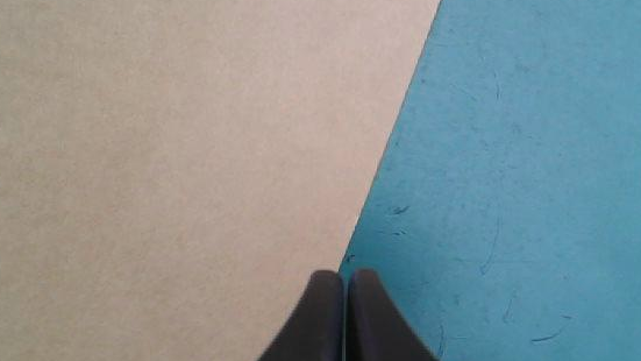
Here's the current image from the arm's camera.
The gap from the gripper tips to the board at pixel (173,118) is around 16.7 cm.
